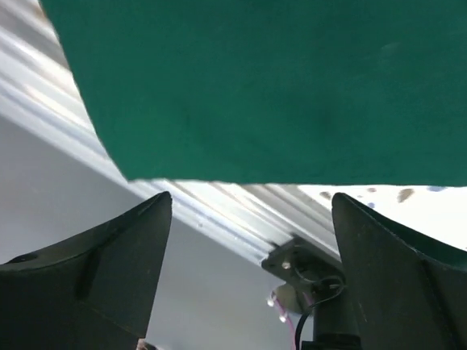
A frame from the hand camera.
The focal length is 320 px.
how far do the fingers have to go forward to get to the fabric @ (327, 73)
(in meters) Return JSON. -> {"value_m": 0.102}
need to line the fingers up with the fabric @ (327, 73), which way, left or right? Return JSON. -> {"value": "right"}
